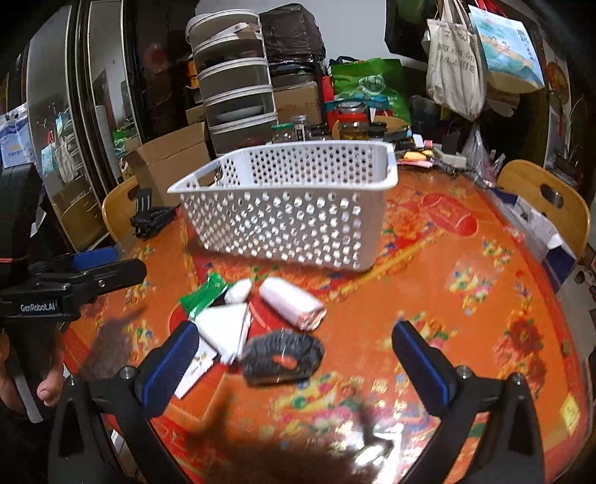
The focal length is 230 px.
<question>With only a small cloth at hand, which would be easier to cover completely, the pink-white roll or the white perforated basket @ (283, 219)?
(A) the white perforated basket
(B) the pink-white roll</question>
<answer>B</answer>
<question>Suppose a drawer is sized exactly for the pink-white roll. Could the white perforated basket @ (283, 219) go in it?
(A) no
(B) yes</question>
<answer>A</answer>
